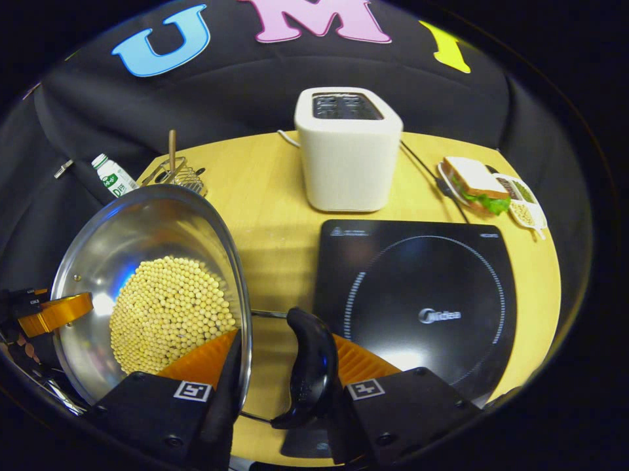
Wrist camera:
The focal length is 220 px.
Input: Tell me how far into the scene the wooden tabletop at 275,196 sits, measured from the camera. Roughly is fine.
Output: approximately 0.37 metres
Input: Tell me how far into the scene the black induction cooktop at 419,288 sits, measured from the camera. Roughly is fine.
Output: approximately 0.20 metres
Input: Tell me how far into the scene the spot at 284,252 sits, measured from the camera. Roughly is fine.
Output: approximately 0.30 metres
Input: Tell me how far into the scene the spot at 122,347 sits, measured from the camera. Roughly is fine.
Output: approximately 0.12 metres
